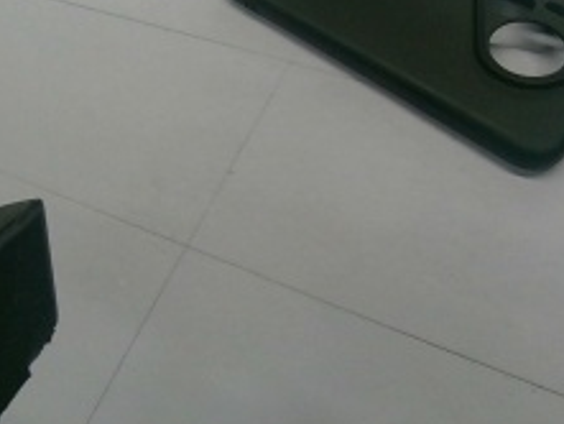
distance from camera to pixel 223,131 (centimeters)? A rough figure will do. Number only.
22
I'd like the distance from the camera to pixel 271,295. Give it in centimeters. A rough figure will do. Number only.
19
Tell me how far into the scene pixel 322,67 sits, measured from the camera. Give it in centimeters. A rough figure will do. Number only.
23
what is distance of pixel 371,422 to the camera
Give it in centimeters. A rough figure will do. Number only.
17
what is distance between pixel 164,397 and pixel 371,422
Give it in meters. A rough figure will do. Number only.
0.06
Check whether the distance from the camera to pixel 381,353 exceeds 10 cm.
Yes
